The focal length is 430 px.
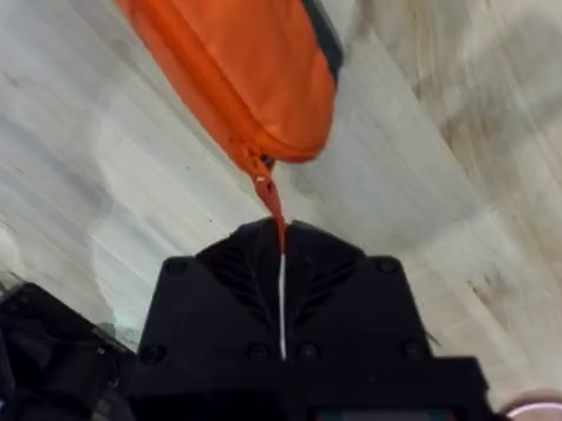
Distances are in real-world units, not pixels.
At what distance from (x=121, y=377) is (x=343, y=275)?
386 mm

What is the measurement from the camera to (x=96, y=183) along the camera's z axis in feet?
1.094

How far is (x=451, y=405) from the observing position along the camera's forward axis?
100 mm

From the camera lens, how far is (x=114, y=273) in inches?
15.49

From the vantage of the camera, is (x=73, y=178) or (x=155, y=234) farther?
(x=155, y=234)

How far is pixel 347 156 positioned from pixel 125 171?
0.543ft

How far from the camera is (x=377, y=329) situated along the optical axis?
5.22 inches

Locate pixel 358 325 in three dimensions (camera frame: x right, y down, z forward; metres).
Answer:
(0.024, 0.036, 0.135)

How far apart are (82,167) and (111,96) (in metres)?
0.070

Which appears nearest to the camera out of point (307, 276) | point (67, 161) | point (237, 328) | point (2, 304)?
point (237, 328)

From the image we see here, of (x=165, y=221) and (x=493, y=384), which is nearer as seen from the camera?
(x=165, y=221)

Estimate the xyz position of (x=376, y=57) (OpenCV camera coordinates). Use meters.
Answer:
(0.057, -0.091, 0.253)

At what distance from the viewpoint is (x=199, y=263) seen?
0.168 metres

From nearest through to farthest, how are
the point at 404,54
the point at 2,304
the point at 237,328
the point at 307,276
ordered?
1. the point at 237,328
2. the point at 307,276
3. the point at 404,54
4. the point at 2,304

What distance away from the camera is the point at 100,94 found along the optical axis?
0.943ft

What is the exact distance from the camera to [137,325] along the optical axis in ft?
1.436

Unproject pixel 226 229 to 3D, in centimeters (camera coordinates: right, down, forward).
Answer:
(-4.4, 1.6, 34.6)

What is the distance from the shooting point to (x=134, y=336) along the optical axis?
44.9 cm

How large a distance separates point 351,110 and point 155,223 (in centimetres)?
18.4

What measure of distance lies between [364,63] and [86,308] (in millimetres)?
354

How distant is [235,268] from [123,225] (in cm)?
22.1

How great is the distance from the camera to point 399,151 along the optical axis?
28.8 centimetres
